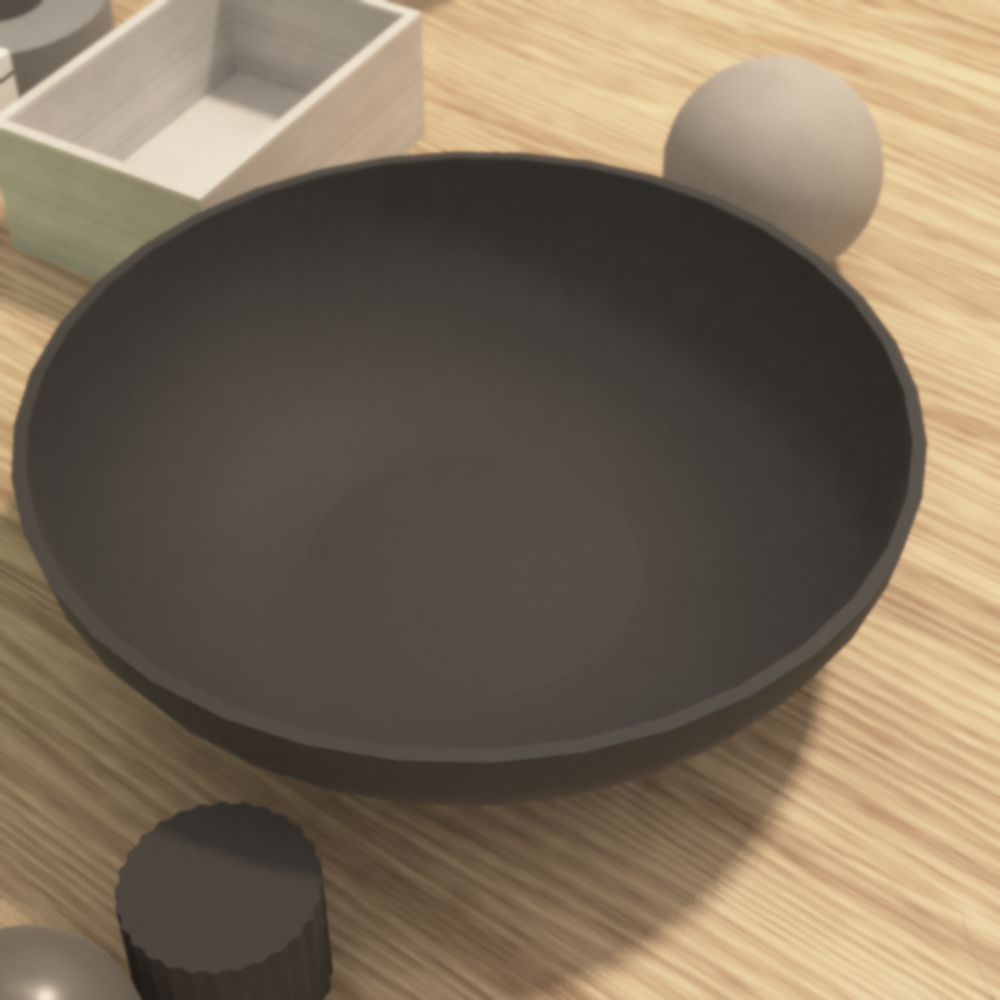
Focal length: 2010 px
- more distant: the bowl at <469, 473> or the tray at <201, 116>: The tray.
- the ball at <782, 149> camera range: 49.0 cm.
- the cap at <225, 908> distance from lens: 35.4 cm.
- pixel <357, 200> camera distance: 48.3 cm.
